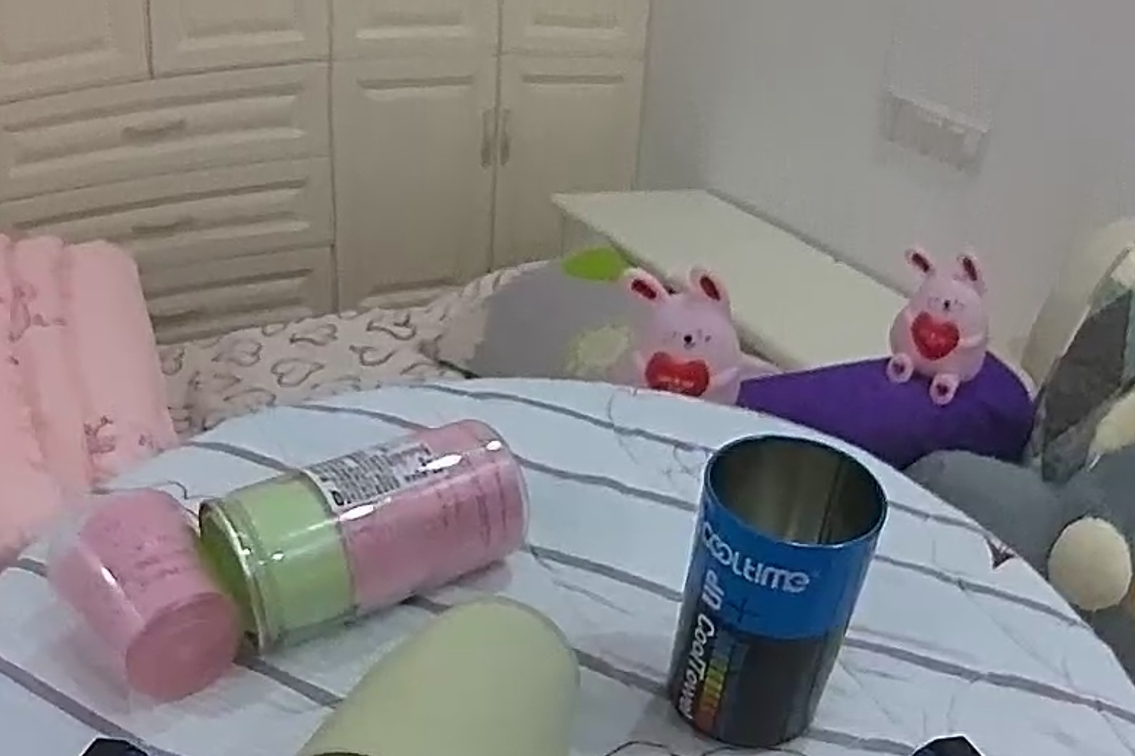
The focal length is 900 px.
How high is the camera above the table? 267 mm
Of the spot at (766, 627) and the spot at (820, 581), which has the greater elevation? The spot at (820, 581)
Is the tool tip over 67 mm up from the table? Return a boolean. True
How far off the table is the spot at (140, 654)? 30 mm
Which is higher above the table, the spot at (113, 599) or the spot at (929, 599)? The spot at (113, 599)
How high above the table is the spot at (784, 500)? 84 mm
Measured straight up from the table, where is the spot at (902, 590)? 0 mm
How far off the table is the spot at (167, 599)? 46 mm
